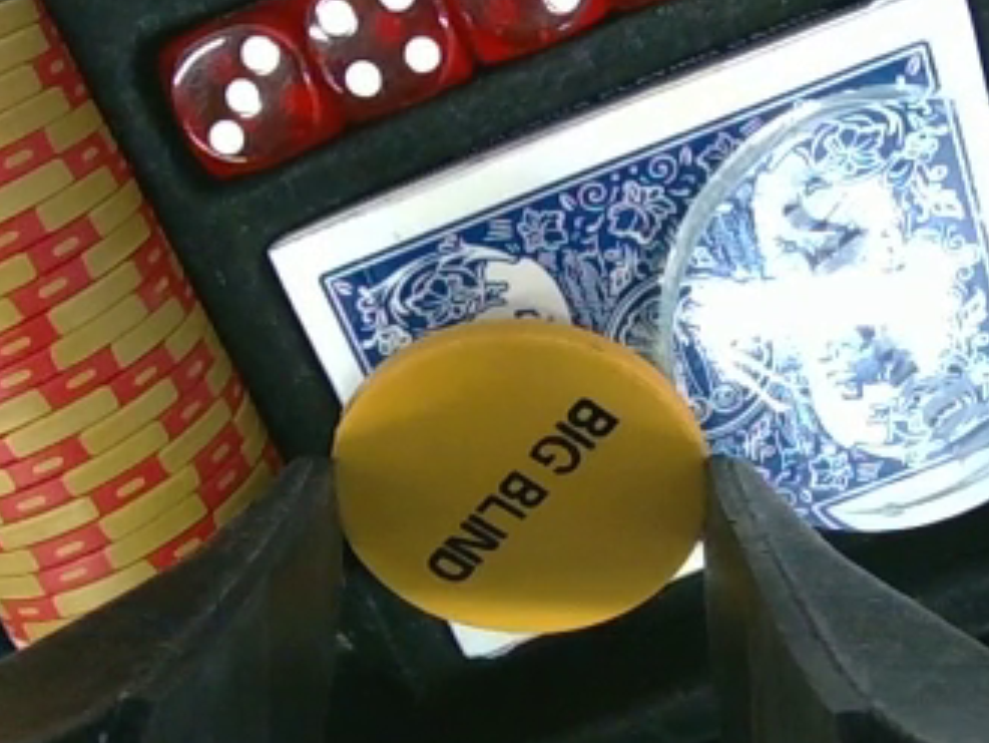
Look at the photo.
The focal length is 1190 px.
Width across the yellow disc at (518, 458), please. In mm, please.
That'd be about 44 mm.
